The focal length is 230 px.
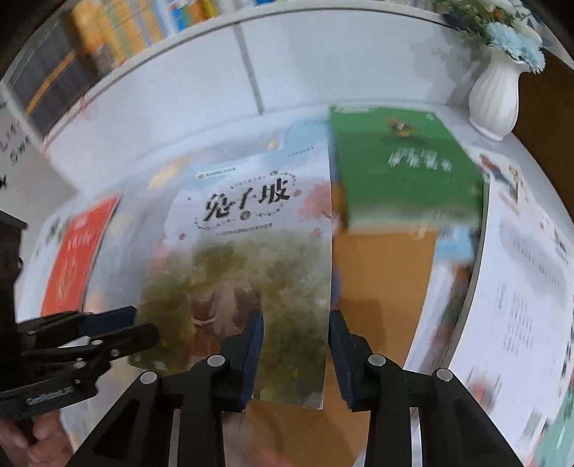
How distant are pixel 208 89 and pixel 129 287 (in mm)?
337

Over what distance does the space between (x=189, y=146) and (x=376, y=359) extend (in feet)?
1.362

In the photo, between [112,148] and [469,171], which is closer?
[469,171]

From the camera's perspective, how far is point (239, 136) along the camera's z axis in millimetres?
342

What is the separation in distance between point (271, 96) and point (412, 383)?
43.0 centimetres

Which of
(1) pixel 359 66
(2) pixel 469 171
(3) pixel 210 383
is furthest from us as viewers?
(1) pixel 359 66

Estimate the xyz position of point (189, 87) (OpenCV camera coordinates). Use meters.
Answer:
(-0.169, -0.260, 0.317)

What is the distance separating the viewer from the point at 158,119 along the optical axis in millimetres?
356

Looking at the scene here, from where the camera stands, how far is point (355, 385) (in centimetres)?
6.5

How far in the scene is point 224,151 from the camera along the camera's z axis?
1.068ft

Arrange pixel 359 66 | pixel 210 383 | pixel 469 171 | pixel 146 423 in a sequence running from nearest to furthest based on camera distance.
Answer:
pixel 146 423 < pixel 210 383 < pixel 469 171 < pixel 359 66

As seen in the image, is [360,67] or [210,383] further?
[360,67]

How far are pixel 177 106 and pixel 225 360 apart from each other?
43.1 cm

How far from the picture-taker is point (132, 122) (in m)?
0.342

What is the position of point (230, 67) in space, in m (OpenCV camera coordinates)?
(-0.093, -0.278, 0.301)

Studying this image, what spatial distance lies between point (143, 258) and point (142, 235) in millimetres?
41

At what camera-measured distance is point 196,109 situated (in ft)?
1.179

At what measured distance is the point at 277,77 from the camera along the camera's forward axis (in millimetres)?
328

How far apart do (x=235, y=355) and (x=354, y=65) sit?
0.428m

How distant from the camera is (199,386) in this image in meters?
0.059

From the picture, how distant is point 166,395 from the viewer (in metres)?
0.057

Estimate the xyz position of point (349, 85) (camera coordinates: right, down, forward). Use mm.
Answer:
(108, -269, 342)
